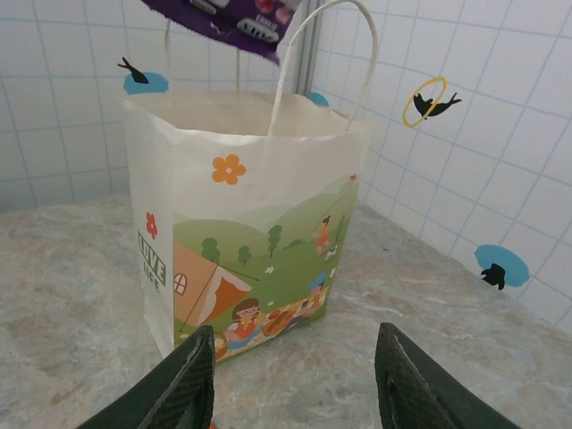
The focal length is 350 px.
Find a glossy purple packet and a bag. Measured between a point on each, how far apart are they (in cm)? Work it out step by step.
Glossy purple packet: pixel (253, 26), depth ≈ 29.5 cm
Bag: pixel (245, 176), depth ≈ 27.6 cm
Gap across the image ≈ 13.0 cm
Depth gap = 29.5 - 27.6 = 1.9 cm
Total distance = √(gap across the image² + depth gap²) = √(13.0² + 1.9²) = 13.1 cm
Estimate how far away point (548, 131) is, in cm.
49.8
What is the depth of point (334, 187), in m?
0.330
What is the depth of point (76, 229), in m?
0.568
